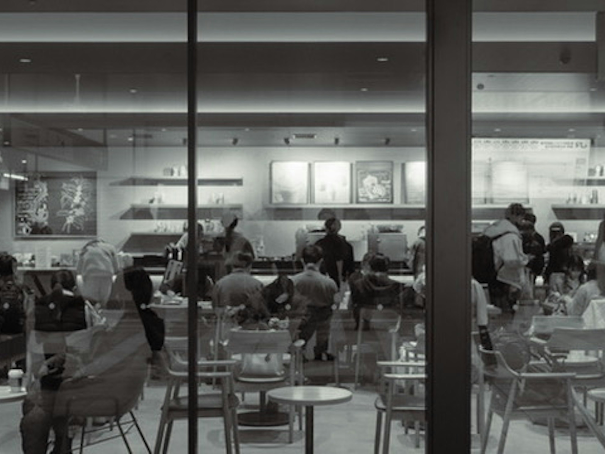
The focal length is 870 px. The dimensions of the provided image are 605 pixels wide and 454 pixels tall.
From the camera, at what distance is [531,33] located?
567 centimetres

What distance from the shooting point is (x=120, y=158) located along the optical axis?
591 centimetres

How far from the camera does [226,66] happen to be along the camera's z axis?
584 cm

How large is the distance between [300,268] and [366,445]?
1141mm

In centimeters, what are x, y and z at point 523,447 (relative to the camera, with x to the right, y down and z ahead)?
(123, 123, 485)

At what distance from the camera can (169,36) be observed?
580cm

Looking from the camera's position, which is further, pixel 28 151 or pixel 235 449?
pixel 28 151

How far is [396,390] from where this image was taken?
4499 millimetres

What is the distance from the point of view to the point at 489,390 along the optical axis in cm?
494

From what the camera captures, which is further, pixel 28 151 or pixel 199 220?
pixel 28 151

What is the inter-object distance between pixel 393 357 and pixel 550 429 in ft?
3.27

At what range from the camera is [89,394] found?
5.15 m

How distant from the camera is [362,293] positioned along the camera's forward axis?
17.9 ft

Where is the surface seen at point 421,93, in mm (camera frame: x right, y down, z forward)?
(635, -709, 4638)

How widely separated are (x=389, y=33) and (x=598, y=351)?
2477 millimetres

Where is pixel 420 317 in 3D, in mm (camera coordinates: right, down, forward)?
(672, 513, 4950)

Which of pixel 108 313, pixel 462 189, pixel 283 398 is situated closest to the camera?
pixel 462 189

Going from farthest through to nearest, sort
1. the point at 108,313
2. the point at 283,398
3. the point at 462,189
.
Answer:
the point at 108,313, the point at 283,398, the point at 462,189

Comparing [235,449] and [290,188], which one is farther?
[290,188]

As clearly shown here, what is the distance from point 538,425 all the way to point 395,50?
2.60m

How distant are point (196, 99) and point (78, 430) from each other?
239 cm

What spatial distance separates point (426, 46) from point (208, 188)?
7.95 ft

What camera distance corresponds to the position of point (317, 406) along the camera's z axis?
14.4ft
